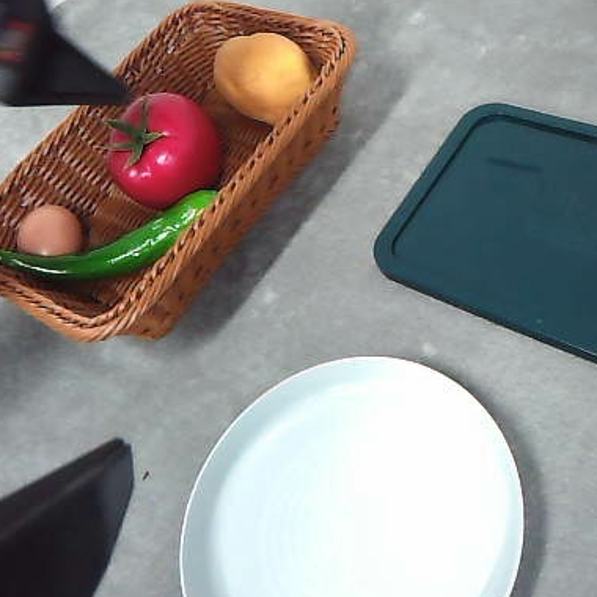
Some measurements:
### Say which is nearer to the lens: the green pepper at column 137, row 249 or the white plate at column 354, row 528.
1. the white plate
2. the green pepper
1. the white plate

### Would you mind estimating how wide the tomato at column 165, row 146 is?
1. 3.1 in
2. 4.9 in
1. 3.1 in

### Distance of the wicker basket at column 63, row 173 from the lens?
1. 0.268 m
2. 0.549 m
2. 0.549 m

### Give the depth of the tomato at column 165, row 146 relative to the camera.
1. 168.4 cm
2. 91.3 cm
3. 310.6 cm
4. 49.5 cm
4. 49.5 cm

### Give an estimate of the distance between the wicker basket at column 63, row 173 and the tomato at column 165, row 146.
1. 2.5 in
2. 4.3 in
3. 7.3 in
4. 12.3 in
2. 4.3 in

